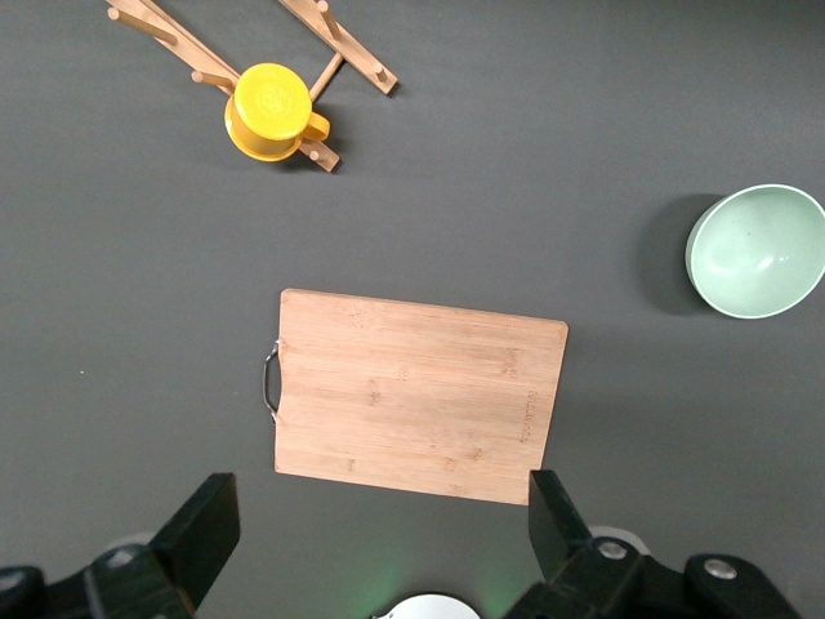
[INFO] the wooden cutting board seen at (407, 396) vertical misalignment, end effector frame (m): down by 0.074
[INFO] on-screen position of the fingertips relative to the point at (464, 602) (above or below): above
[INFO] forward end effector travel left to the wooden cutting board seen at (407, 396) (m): 0.431
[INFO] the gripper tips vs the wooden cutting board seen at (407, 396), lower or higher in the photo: lower
